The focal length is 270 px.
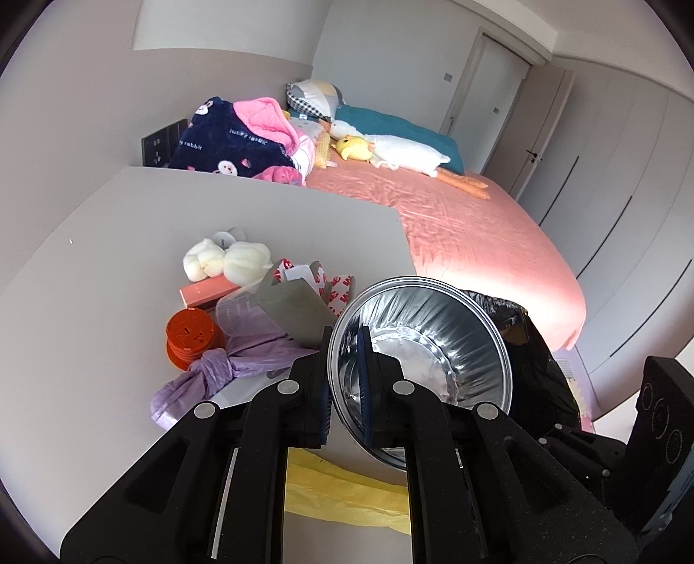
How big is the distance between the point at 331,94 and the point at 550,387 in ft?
6.486

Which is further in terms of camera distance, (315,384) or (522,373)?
(522,373)

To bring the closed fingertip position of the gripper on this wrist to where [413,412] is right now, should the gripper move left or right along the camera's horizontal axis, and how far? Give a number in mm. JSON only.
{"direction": "right", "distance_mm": 18}

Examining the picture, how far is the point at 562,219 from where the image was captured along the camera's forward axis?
1821mm

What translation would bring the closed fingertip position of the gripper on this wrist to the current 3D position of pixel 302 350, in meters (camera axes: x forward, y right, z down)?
(0.021, -0.026, 0.008)

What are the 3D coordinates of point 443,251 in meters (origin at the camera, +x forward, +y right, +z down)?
(0.936, 0.346, -0.091)

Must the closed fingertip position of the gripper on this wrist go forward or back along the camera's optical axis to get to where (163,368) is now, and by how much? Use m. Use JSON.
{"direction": "forward", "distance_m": 0.020}

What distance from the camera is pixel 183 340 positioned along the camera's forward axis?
141 millimetres

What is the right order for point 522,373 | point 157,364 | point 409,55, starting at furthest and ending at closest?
point 409,55 → point 522,373 → point 157,364

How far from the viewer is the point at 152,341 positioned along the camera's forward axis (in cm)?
16.2

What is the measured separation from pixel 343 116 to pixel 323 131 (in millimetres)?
305

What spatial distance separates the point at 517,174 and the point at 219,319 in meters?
3.066

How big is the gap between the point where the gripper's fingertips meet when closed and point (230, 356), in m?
0.072

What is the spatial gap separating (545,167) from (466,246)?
6.791 ft

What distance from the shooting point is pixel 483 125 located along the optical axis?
10.969ft

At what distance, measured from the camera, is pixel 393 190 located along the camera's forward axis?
1.203m

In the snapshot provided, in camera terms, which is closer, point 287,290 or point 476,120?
point 287,290

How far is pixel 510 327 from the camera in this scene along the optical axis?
479mm

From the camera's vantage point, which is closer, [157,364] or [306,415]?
[306,415]

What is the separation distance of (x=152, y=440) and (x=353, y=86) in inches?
117.24

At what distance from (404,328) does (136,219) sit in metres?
0.323

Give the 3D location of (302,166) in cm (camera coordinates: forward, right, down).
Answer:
(74.7, -13.8, -32.8)

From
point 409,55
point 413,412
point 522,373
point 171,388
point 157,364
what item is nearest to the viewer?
point 413,412

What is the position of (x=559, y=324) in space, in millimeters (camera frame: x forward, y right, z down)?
(1061, 1100, 248)

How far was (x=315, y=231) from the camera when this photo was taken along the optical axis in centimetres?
31.4

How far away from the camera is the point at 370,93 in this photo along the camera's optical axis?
231.6 cm

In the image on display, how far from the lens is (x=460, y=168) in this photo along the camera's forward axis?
1730 mm
